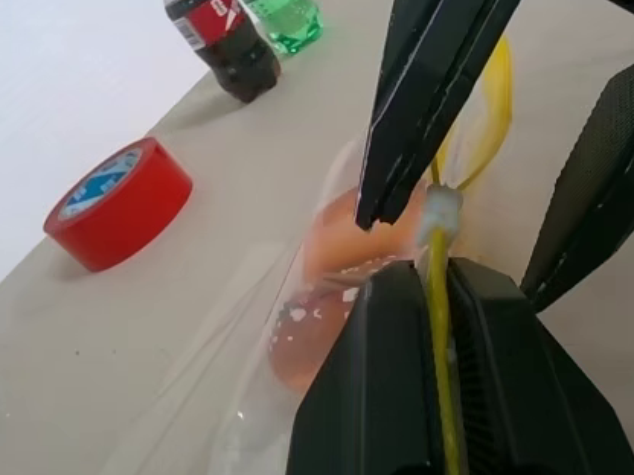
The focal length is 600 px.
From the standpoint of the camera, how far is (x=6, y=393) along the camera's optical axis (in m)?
0.41

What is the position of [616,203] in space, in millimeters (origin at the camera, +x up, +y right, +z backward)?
(6, 50, -96)

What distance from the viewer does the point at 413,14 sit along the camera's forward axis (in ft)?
0.30

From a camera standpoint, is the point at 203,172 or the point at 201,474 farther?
the point at 203,172

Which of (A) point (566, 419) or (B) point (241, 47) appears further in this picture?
(B) point (241, 47)

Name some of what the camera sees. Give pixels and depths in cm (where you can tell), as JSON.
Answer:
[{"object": "clear plastic bag", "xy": [285, 363]}, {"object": "orange snacks", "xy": [340, 262], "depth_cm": 24.2}]

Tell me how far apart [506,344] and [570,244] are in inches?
1.50

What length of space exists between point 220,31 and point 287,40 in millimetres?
92

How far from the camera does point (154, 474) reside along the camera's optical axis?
261 millimetres

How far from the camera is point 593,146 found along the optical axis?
10.7 centimetres

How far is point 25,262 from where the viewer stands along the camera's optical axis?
60.4cm

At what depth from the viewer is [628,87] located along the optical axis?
0.11 metres

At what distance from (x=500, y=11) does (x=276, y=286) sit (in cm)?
23.8

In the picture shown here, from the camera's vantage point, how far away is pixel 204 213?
44.8 centimetres

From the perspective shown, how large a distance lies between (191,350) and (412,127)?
0.25 metres

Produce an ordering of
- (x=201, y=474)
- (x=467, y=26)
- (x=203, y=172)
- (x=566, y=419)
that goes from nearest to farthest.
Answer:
(x=566, y=419), (x=467, y=26), (x=201, y=474), (x=203, y=172)

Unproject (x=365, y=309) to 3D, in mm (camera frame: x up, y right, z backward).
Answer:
(-9, 6, -77)

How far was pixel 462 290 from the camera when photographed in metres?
0.08
